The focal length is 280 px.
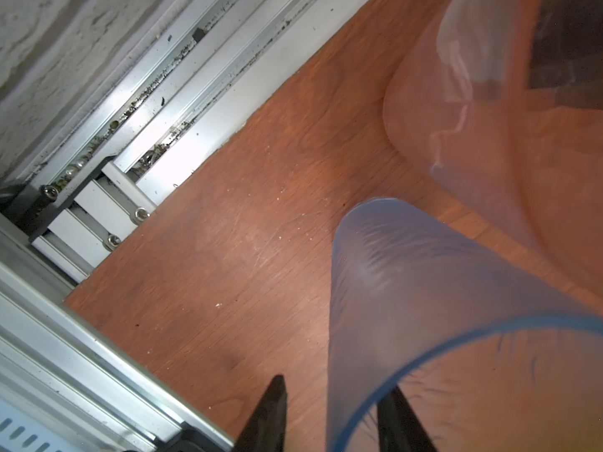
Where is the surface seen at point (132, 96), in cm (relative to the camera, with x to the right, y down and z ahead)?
(-12.1, -8.8, 22.2)

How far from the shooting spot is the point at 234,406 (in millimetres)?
240

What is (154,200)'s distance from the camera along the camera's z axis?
212 millimetres

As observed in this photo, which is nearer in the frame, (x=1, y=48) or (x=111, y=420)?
(x=1, y=48)

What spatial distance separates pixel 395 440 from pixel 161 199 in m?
0.198

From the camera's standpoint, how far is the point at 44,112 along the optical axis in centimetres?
19.9

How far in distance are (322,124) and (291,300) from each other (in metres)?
0.116

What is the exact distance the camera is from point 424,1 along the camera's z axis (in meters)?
0.149

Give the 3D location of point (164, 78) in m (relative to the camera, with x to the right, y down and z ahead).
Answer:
(-0.097, -0.099, 0.216)

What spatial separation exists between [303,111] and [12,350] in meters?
0.263

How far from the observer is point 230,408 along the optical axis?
0.790 ft

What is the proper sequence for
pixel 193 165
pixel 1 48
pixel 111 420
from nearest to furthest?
pixel 1 48 < pixel 193 165 < pixel 111 420

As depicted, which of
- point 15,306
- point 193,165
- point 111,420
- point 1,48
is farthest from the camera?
point 111,420

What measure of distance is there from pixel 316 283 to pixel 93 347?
6.71 inches

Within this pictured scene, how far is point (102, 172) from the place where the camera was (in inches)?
8.29

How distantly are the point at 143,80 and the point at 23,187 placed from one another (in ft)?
0.418

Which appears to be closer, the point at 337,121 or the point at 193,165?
the point at 337,121

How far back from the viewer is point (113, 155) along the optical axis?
8.73 inches

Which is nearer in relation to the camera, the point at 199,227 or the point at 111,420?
the point at 199,227

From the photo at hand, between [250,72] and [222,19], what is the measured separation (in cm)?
5.0

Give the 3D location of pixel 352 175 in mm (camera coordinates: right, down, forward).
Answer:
(33, -30, 180)

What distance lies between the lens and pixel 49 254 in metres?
0.228

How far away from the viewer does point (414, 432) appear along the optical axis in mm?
65
